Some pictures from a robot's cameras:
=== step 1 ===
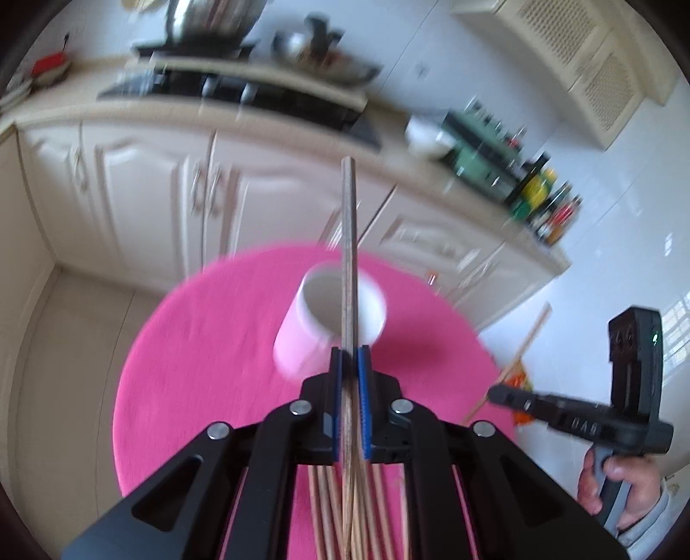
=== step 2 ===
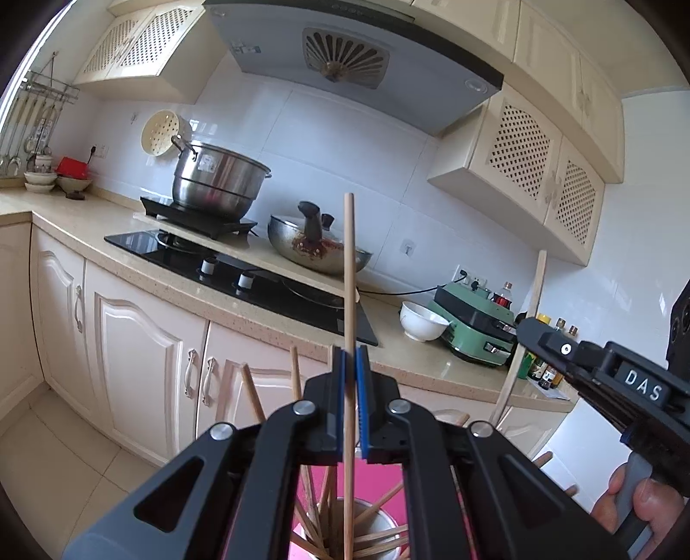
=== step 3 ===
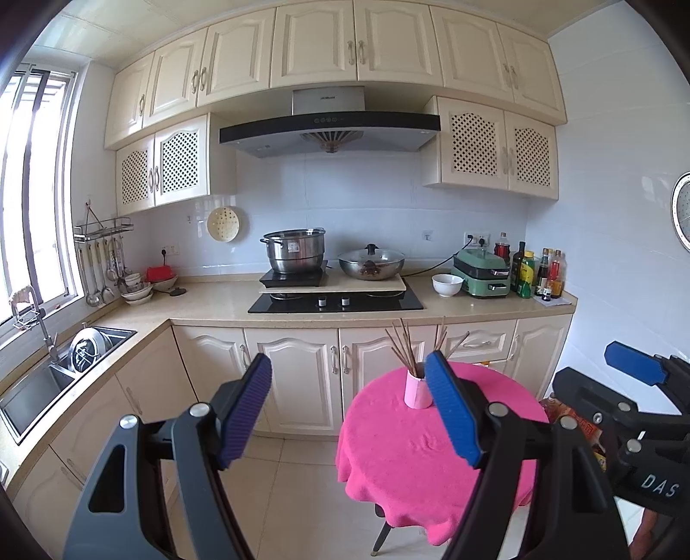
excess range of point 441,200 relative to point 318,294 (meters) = 0.252
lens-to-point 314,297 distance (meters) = 1.230
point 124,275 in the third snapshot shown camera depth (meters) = 1.216
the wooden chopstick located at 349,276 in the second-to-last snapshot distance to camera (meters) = 0.139
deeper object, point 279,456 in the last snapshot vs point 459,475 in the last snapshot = point 279,456 in the last snapshot
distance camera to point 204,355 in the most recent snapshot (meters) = 1.109
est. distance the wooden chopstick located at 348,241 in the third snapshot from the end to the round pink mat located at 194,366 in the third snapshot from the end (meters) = 0.211
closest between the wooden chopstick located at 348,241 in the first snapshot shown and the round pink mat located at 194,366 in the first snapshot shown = wooden chopstick
